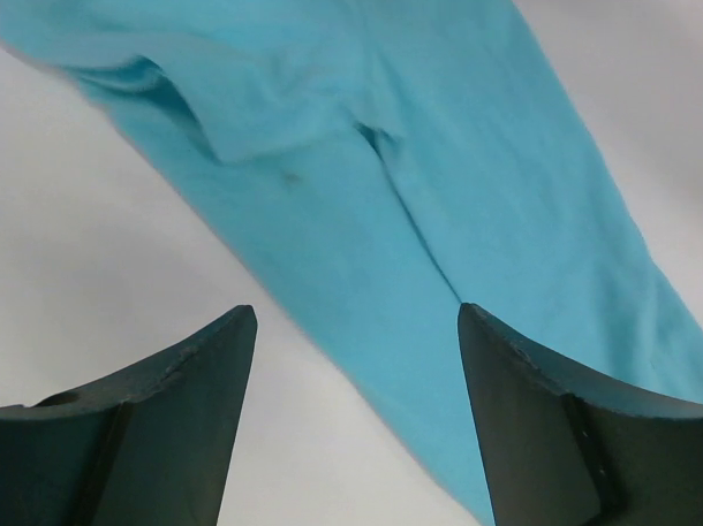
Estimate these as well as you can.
Q1. Compute the depth of the spot at (x=637, y=197) in camera coordinates. [inches]
A1. 10.5

Q2. Is the spot at (x=297, y=136) farther from the camera than the spot at (x=501, y=518)? Reply YES or NO.
A2. YES

Q3. Please tell me the depth of the spot at (x=30, y=37) as seen from the camera. [inches]
A3. 8.6

Q4. How far does the camera sit from the spot at (x=697, y=20) (inches)?
A4. 10.3

Q5. What's the distance to the spot at (x=362, y=88) from the camera position (inches)?
A5. 9.0

